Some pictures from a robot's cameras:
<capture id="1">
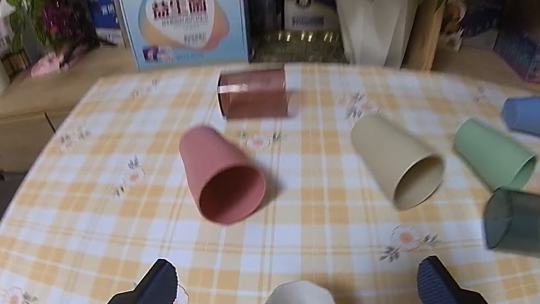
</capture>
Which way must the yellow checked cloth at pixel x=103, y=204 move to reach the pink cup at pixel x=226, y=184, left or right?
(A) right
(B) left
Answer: A
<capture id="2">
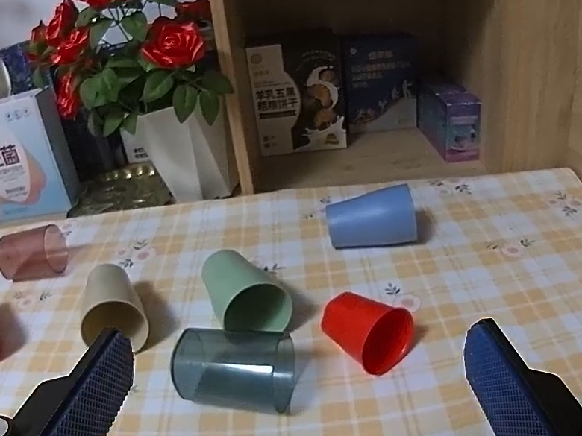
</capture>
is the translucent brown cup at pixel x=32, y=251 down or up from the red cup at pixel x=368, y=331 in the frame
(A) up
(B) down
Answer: A
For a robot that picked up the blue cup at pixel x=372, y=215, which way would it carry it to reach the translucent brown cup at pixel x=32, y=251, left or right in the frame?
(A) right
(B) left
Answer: B
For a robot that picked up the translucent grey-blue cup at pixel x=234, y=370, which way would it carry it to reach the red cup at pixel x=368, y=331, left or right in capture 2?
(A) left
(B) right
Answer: B
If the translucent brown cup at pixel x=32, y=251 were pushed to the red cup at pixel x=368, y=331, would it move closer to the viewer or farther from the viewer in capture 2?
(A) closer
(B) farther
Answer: A
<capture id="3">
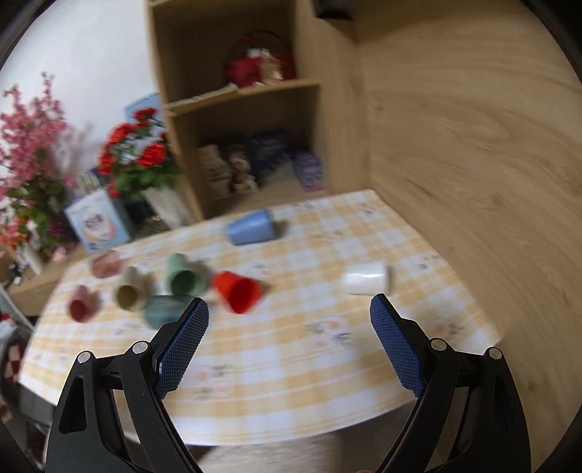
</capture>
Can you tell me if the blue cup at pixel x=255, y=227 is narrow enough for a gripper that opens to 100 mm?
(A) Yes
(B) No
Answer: A
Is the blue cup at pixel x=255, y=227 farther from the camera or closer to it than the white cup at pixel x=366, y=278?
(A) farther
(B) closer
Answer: A
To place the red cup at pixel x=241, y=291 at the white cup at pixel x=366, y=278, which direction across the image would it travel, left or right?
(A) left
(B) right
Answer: B
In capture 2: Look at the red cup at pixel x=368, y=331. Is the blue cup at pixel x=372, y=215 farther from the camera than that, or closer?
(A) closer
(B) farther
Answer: B
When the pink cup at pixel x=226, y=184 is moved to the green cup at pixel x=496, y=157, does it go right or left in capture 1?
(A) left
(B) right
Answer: B
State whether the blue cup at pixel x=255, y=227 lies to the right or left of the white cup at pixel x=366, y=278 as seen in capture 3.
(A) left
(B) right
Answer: A
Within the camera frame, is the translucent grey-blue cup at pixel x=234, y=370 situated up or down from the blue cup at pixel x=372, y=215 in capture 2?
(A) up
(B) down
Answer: B
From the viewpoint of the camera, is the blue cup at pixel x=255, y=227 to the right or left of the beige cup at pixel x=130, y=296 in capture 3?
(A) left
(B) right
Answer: B
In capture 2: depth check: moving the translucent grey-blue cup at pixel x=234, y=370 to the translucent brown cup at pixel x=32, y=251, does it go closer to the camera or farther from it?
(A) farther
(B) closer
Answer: A
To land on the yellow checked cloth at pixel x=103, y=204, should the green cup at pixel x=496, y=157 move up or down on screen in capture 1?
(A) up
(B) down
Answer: B
